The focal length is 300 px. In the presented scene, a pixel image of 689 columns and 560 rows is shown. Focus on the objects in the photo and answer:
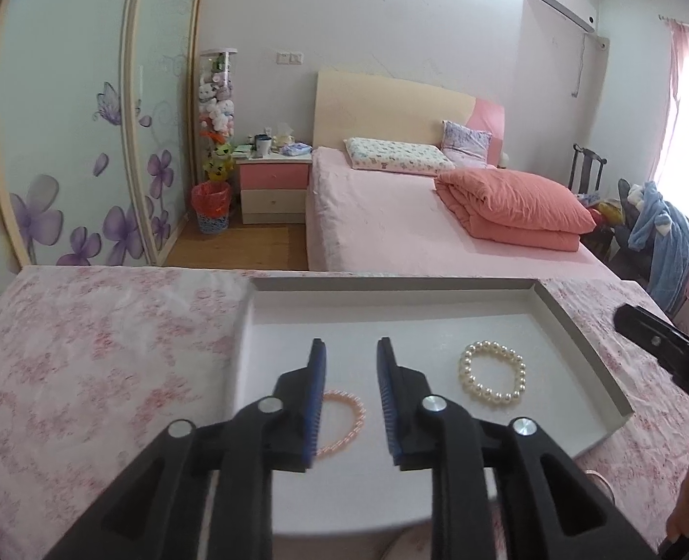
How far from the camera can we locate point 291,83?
5.493 ft

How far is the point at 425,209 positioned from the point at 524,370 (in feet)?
3.76

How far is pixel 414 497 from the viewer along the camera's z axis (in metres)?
0.15

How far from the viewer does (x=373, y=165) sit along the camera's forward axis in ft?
5.29

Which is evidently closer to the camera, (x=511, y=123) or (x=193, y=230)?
(x=193, y=230)

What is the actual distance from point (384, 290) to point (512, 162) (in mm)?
2600

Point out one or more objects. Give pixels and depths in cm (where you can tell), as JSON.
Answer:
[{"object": "pink floral cloth", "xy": [84, 356]}, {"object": "thin pink beaded bracelet", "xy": [347, 425]}, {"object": "shallow white rectangular tray", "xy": [582, 347], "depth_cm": 23.1}]

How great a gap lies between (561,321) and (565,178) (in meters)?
3.07

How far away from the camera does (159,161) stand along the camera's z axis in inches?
52.34

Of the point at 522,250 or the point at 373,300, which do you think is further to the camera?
the point at 522,250

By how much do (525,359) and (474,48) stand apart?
2381 millimetres

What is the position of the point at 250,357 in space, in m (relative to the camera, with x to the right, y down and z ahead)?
(-0.076, 0.062, 0.228)

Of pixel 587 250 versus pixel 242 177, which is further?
pixel 242 177

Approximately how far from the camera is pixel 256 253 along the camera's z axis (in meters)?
1.63

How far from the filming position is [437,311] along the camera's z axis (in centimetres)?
29.1

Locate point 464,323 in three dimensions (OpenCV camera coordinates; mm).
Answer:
(120, 44, 283)

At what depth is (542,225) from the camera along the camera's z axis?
1043 mm

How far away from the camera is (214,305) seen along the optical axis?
0.27 metres
